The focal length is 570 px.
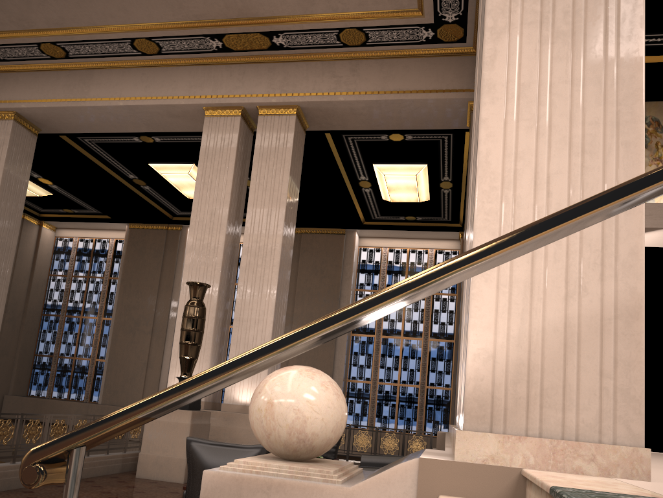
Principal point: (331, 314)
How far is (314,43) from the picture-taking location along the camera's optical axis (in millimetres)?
9692

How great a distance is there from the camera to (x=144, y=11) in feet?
30.9

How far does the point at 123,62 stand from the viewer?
10740mm

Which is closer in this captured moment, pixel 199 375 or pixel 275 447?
pixel 199 375

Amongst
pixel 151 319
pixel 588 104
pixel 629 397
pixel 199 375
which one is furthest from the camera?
pixel 151 319

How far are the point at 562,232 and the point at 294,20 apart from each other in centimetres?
870

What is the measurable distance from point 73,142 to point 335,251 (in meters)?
7.26

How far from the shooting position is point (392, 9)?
29.0 ft

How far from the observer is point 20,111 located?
36.8 feet

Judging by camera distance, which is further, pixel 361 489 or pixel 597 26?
pixel 597 26

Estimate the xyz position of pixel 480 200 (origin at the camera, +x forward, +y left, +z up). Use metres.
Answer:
(2.55, -0.67, 0.51)

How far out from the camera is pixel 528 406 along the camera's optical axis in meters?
2.36

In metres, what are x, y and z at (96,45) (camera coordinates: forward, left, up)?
(10.32, 4.26, 4.87)

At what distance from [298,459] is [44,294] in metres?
18.7

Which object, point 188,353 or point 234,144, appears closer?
point 188,353

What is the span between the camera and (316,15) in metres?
9.10

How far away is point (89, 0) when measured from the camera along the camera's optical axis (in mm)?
9276

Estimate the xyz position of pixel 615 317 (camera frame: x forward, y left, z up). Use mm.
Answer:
(2355, -1172, -12)

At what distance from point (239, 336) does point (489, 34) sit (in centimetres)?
739

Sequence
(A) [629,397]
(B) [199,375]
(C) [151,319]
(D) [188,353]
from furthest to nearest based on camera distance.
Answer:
1. (C) [151,319]
2. (D) [188,353]
3. (A) [629,397]
4. (B) [199,375]

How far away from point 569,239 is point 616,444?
2.82 feet

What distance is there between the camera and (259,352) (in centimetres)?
192

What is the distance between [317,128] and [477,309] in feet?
29.8
